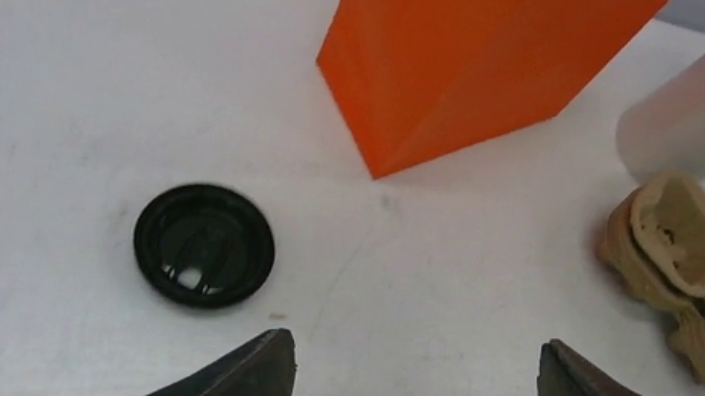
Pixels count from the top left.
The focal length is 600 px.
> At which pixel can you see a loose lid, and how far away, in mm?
column 206, row 243, 411 mm
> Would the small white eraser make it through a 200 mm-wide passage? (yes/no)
I can't see the small white eraser here.
